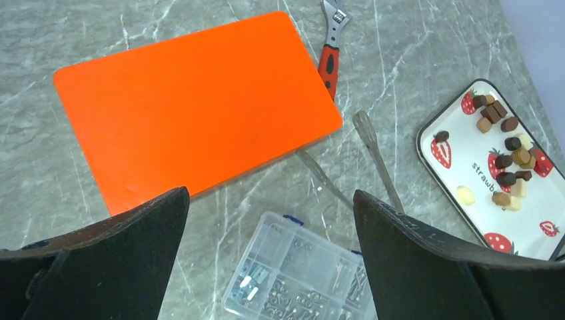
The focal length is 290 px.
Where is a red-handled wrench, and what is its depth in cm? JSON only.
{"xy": [338, 17], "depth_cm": 52.6}
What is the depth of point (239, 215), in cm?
41.7
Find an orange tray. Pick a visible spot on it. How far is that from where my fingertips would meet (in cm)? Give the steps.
Where the fingertips would meet: at (269, 195), depth ≈ 14.9 cm
Orange tray: at (194, 106), depth ≈ 36.2 cm
Ahead = object depth − fingertip depth = 36.2 − 14.9 = 21.3 cm
Right of the fingertips ≈ -10.3 cm
Down from the fingertips ≈ -8.7 cm
Straight-line distance = √(ahead² + right² + down²) = √(21.3² + (-10.3)² + (-8.7)²) = 25.2 cm
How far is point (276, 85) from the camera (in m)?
0.40
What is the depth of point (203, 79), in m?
0.37
